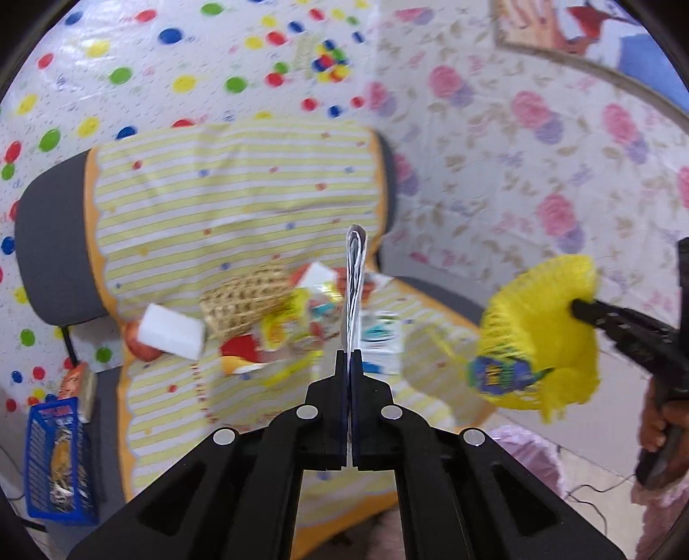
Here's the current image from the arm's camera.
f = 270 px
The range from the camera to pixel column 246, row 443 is 6.7cm.
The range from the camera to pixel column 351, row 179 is 50.9cm.
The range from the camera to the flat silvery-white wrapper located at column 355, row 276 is 13.8cm.
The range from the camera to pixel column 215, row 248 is 38.4cm.
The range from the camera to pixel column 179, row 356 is 35.0cm.
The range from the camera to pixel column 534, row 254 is 56.5cm.
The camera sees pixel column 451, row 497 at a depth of 4.3cm.
